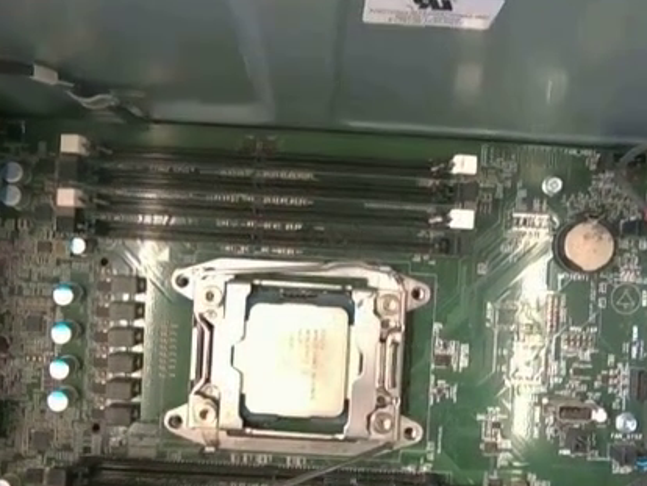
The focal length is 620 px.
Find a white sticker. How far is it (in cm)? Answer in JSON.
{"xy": [396, 8], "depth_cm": 14.0}
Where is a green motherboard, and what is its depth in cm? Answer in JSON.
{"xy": [518, 339], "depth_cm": 25.3}
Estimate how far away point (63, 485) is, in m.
0.23
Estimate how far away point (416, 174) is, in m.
0.25
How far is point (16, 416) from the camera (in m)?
0.25
